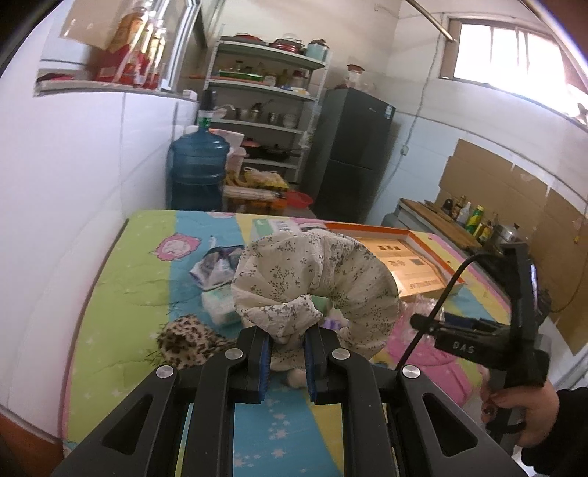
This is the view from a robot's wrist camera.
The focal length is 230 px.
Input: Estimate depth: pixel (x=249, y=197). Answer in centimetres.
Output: ~106.6 cm
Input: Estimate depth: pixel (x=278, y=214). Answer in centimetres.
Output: ~114.2 cm
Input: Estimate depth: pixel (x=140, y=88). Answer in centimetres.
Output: ~31.9 cm
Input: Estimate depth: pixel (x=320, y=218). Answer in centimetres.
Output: ~229.5 cm
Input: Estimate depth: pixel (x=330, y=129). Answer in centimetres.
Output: ~189.4 cm
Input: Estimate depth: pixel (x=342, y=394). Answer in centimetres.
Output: ~6.5 cm
